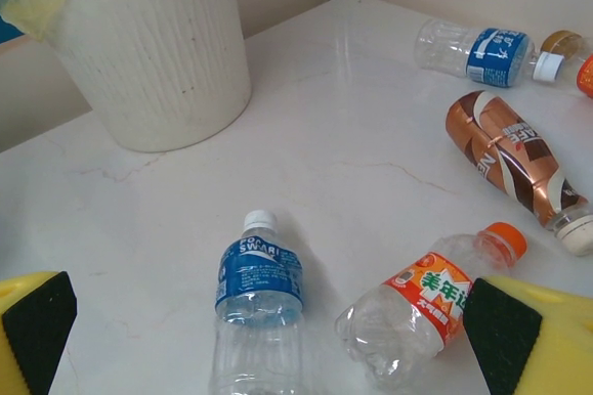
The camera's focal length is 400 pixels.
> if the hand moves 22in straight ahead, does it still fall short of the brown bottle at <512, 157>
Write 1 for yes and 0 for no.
0
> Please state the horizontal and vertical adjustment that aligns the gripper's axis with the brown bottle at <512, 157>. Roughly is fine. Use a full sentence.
The in-plane displacement from the gripper axis to the brown bottle at <512, 157> amounts to 21cm right and 9cm down.
